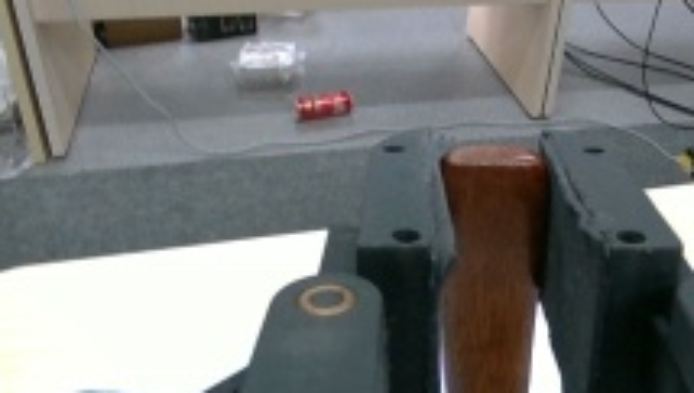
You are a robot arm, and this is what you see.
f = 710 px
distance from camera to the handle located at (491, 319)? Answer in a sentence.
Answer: Measured from the camera, the handle located at (491, 319) is 10 cm away.
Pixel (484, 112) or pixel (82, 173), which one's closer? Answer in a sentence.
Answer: In the depth comparison of pixel (82, 173) and pixel (484, 112), the closer one is pixel (82, 173).
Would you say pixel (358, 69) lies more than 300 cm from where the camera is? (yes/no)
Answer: no
